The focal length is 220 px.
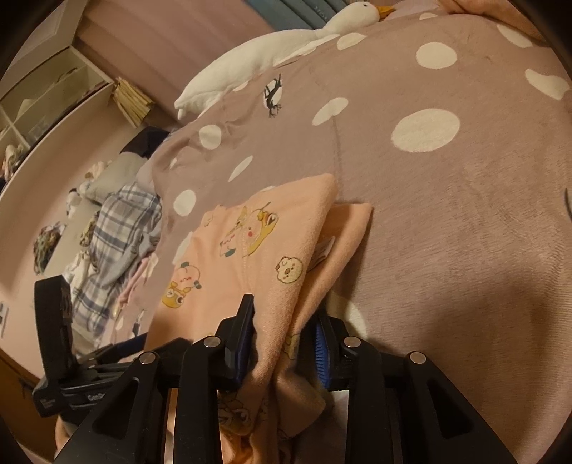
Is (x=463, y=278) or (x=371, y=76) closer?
(x=463, y=278)

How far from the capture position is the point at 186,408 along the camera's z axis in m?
0.044

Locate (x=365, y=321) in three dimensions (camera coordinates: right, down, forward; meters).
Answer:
(0.039, 0.036, 0.096)

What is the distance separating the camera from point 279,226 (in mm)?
128

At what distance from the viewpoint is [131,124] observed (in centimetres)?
123.4

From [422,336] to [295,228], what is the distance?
0.274 feet

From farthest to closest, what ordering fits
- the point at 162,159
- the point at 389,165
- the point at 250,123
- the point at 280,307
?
the point at 162,159 → the point at 250,123 → the point at 389,165 → the point at 280,307

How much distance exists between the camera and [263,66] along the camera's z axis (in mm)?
460

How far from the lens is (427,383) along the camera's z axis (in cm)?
5.3

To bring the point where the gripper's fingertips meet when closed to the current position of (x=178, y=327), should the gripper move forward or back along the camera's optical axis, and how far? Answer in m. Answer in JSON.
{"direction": "forward", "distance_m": 0.041}

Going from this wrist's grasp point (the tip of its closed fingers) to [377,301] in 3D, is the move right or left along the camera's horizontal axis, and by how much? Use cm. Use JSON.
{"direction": "right", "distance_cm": 4.4}

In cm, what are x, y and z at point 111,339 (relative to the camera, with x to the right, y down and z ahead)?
(-51.8, 28.0, 45.8)

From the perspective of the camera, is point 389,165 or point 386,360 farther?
point 389,165

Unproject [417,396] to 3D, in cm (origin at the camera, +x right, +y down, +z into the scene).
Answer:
(4.1, 4.7, 4.7)

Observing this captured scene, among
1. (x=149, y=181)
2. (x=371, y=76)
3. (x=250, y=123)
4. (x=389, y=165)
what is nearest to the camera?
(x=389, y=165)

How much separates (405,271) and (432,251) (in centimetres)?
1.7

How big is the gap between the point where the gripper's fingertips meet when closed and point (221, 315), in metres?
0.043

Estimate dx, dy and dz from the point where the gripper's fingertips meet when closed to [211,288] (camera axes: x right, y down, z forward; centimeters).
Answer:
(-5.8, -0.3, 3.4)

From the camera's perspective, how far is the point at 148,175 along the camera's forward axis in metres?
0.833

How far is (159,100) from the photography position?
1.166 metres

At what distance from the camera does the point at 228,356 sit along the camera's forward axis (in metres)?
0.072

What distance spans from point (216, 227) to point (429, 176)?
19.2cm

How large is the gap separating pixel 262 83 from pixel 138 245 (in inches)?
21.49

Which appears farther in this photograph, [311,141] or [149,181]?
[149,181]

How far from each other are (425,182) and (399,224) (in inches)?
1.40

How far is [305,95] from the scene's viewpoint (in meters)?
0.330

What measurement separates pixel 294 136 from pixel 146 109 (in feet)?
4.838
